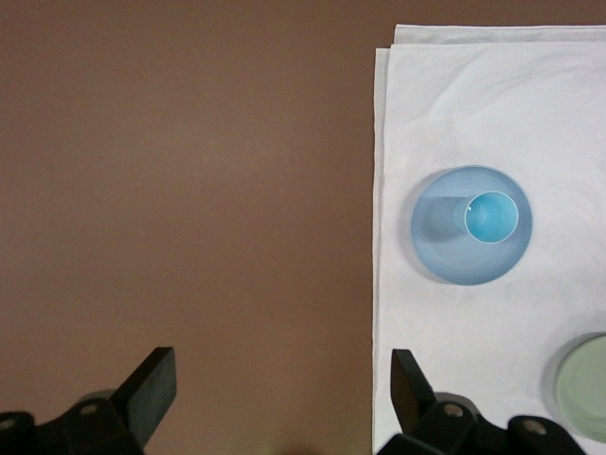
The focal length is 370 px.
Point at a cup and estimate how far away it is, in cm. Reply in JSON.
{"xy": [487, 215], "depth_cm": 59.1}
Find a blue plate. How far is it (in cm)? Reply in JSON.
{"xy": [459, 260], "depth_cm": 61.6}
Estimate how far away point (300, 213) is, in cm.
63.2
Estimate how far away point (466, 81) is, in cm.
58.6
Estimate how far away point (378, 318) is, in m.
0.635
